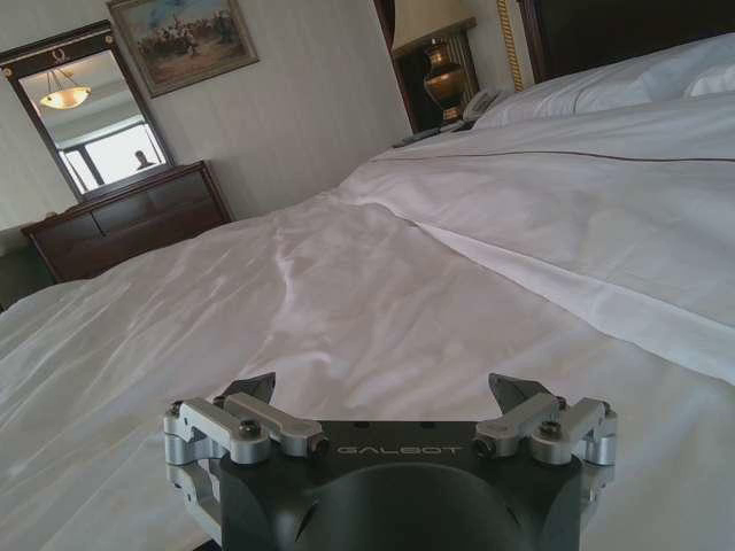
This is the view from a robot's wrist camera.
### Tell me: the spot at pixel (149, 61) or the spot at pixel (620, 254), which is nearer the camera?
the spot at pixel (620, 254)

### Tell me: the spot at pixel (169, 217) or the spot at pixel (155, 504), which is nearer the camera?
the spot at pixel (155, 504)

### How far is the spot at pixel (154, 117) from me, looking through this camera in cm? A rough figure will do.
309 centimeters

### What's the 3D distance the spot at pixel (154, 117) to the spot at pixel (284, 185) in cm? A rough figure will do.
99 centimeters

### Tell me how far into the scene the spot at pixel (284, 185) sits, measured from the camera. Report lengths in cm. A rough figure will do.
342 centimeters

### 140 centimeters: is the spot at pixel (255, 70) farther than that from the camera?
yes

